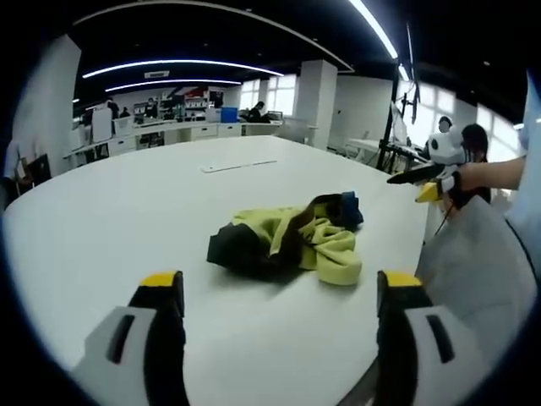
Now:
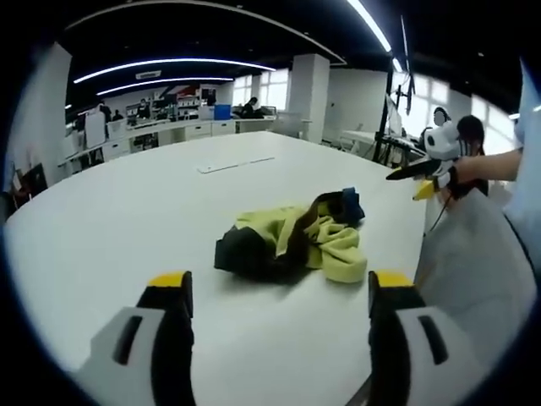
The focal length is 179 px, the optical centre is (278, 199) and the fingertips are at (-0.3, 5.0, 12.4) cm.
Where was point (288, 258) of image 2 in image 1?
[281, 257]
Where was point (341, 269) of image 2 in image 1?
[335, 271]
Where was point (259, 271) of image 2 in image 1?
[253, 269]
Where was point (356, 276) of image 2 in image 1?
[350, 278]
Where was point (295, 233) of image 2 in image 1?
[289, 232]
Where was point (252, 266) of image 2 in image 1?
[246, 262]
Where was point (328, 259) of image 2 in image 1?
[322, 260]
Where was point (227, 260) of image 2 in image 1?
[221, 255]
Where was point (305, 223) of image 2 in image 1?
[300, 223]
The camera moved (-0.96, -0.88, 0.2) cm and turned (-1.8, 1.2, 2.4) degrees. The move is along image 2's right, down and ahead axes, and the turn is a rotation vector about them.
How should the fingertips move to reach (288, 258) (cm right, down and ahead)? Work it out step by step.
Match in image 1: (281, 257)
Lens distortion: small
Corrected for the turn = (281, 257) rotated by (1.8, -1.2, -2.4) degrees = (280, 251)
Shift in x = 280 − 288 = -8 px, too small to triangulate
Depth ≈ 22.7 cm
Right of the camera ≈ 1.3 cm
Down from the camera ≈ 7.7 cm
From the fingertips = (right, down, depth) − fingertips = (1.3, 7.7, 22.7) − (-0.3, 5.0, 12.4) = (1.6, 2.7, 10.3) cm
Is that point where the fingertips would close? no
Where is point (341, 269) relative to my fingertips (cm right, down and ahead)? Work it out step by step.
Match in image 1: (335, 271)
Lens distortion: small
Corrected for the turn = (335, 271) rotated by (1.8, -1.2, -2.4) degrees = (333, 262)
Shift in x = 333 − 341 = -8 px, too small to triangulate
Depth ≈ 20.2 cm
Right of the camera ≈ 7.9 cm
Down from the camera ≈ 8.7 cm
From the fingertips = (right, down, depth) − fingertips = (7.9, 8.7, 20.2) − (-0.3, 5.0, 12.4) = (8.2, 3.7, 7.8) cm
Is that point where the fingertips would close? no
